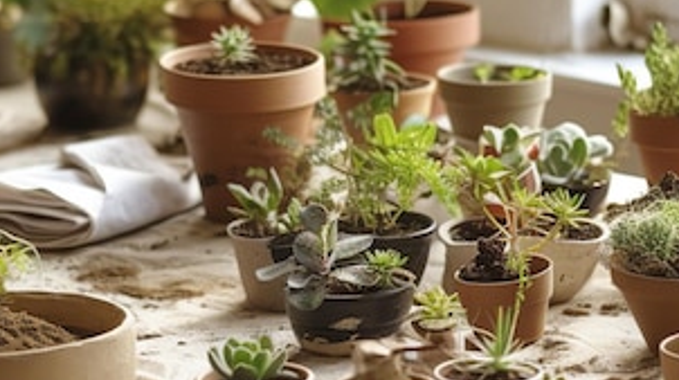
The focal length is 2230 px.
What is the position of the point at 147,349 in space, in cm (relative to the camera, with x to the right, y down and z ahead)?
(-23, 19, 271)

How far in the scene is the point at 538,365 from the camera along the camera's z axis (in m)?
2.59

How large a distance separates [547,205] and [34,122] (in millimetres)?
1425

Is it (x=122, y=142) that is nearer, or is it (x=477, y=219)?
(x=477, y=219)

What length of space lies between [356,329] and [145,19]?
1313 millimetres

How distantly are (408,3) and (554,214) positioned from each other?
826 mm

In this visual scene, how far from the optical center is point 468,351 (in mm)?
2525

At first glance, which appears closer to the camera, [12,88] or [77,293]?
[77,293]

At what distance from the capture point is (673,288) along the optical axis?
2.53 meters

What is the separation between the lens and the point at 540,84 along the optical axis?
3276 mm

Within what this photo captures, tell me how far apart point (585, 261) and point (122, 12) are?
1231 millimetres

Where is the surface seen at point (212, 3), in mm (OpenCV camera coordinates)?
(-214, -314, 3745)

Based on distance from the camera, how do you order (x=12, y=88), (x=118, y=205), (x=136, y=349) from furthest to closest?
(x=12, y=88)
(x=118, y=205)
(x=136, y=349)

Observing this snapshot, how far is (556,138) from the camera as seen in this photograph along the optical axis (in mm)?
3054

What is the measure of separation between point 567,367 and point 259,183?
624mm

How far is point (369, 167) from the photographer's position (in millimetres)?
2840

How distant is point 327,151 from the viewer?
3.03 meters

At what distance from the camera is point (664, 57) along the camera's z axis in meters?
3.06

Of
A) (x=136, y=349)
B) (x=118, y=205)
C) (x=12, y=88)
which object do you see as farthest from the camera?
(x=12, y=88)

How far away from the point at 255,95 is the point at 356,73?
0.80ft

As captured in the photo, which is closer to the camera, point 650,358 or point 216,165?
point 650,358

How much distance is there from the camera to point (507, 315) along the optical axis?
2611 millimetres

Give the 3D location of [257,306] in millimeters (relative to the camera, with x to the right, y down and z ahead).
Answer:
(-105, 150, 2854)
